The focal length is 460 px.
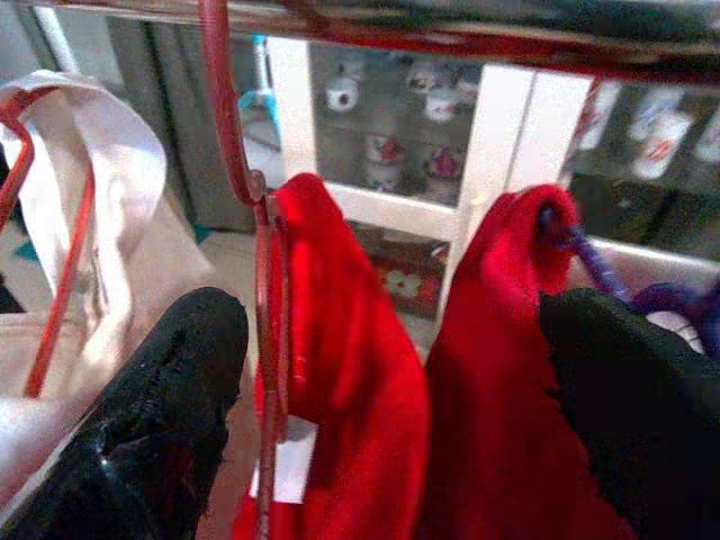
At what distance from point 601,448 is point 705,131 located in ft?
2.395

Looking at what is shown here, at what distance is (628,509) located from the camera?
0.231 ft

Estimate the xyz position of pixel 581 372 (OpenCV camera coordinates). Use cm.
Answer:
(4.3, 2.1, 8.7)

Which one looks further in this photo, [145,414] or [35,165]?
[35,165]

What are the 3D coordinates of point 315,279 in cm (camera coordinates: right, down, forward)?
(-2.1, 0.8, 21.9)

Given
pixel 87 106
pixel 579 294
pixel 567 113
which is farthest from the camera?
pixel 567 113

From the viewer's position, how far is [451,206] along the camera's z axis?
739mm

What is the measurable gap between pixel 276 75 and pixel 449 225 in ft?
1.178

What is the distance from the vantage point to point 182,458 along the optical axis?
0.064 metres

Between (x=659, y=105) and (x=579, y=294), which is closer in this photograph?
(x=579, y=294)

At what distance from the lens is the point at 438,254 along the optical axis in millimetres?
849

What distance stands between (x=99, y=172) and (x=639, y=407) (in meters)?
0.216

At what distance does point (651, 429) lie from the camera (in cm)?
7.0

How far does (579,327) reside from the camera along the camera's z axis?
0.088 meters

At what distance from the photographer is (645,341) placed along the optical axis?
0.072 metres

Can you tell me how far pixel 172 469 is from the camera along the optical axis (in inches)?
2.45

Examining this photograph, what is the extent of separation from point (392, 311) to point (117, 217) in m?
0.126
